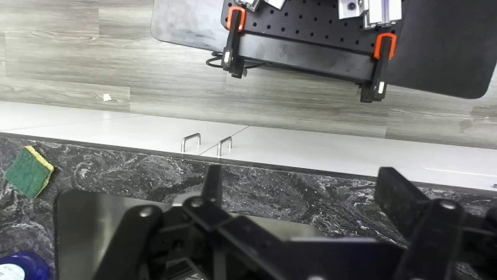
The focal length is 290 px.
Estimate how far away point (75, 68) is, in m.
1.43
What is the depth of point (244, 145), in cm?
64.2
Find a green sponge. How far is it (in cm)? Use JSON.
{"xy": [27, 175], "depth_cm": 55.6}
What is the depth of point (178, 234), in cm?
11.2
